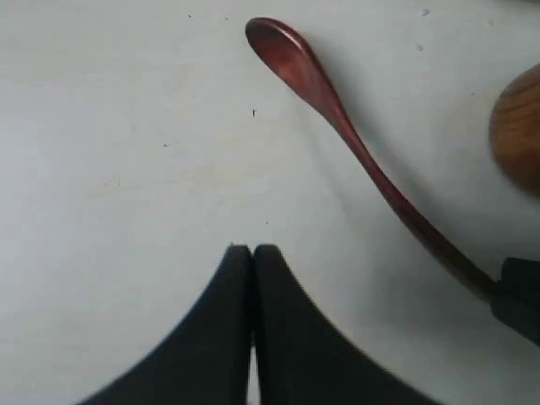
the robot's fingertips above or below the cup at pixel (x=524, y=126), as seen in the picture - below
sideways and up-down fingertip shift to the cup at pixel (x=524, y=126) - right: 0.124 m and up: 0.011 m
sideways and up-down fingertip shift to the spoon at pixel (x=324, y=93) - right: 0.038 m and up: 0.019 m
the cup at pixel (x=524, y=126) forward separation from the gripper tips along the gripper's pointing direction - 0.103 m
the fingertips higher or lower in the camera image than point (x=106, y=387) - higher
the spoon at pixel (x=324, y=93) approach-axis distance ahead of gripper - 0.131 m
